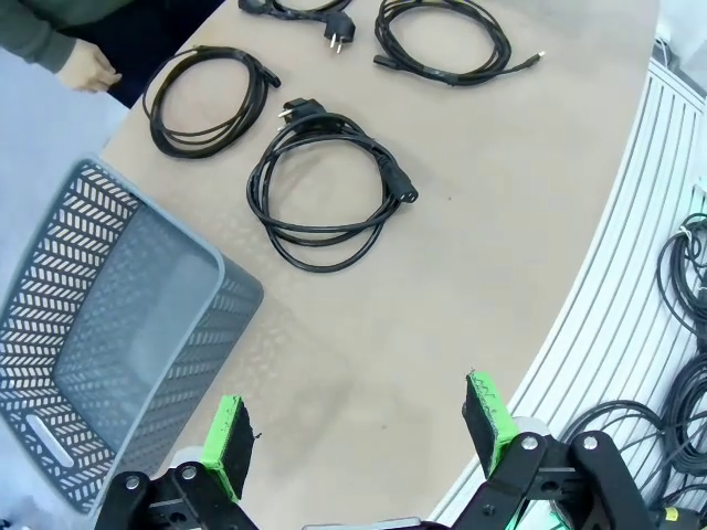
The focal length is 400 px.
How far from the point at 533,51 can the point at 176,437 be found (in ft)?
2.122

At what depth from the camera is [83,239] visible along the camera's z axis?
381 millimetres

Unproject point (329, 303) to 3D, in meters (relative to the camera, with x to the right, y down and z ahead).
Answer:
(-0.016, 0.030, 0.402)

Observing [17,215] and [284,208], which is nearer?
[284,208]

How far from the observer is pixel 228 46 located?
45.0 centimetres

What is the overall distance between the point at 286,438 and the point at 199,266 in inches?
8.17

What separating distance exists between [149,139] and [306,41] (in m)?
0.239

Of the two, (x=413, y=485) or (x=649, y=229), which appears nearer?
(x=413, y=485)

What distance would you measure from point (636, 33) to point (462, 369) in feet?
1.951

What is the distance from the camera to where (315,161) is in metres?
0.426

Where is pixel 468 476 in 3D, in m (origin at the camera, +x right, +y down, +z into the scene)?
(0.128, 0.212, 0.369)

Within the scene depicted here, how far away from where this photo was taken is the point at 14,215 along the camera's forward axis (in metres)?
1.387

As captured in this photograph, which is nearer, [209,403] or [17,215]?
[209,403]

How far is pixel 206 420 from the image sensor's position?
1.292 feet

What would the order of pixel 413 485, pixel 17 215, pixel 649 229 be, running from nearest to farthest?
pixel 413 485 < pixel 649 229 < pixel 17 215

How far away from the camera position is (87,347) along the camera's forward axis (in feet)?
1.382

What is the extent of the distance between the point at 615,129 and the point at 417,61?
27.2cm

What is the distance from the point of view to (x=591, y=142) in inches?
16.07

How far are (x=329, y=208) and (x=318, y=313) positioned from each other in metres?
0.110

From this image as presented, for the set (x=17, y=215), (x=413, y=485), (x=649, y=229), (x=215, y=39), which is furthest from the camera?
(x=17, y=215)

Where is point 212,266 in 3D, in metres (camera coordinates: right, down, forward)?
(-0.146, -0.008, 0.421)

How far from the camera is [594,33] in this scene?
436mm

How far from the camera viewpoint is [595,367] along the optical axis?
0.388 meters
